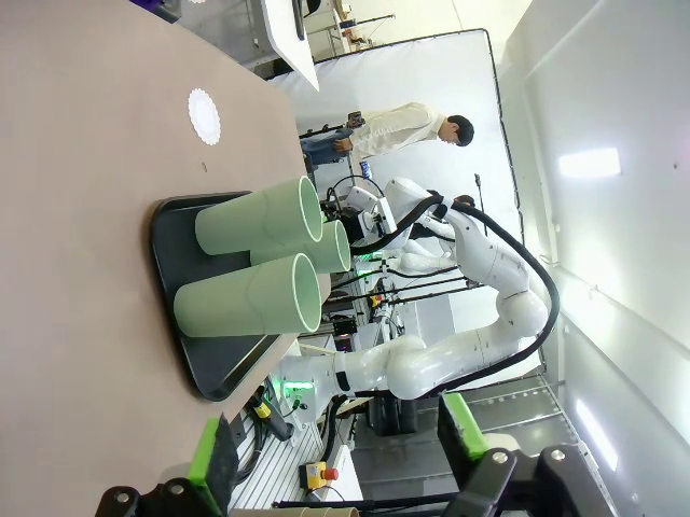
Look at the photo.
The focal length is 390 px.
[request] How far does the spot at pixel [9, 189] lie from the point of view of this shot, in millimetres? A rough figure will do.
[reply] 220 millimetres.
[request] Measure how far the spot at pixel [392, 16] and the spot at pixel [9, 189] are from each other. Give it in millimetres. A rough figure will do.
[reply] 3739 millimetres.
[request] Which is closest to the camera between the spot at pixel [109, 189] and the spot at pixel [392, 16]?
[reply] The spot at pixel [109, 189].
